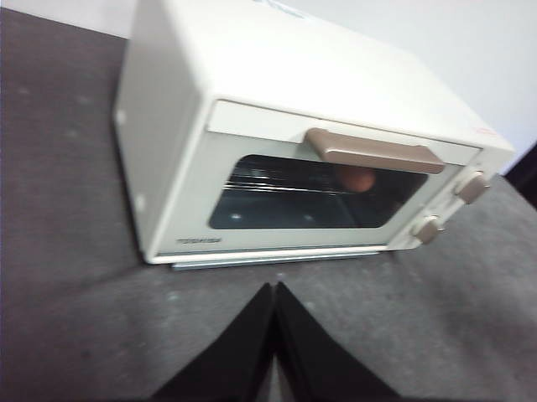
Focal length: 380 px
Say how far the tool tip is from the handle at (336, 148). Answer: 0.160m.
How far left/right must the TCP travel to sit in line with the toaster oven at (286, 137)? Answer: 0.007m right.
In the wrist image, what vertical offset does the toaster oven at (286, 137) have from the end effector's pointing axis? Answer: 0.020m up.
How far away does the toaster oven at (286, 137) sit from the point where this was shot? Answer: 0.267m.
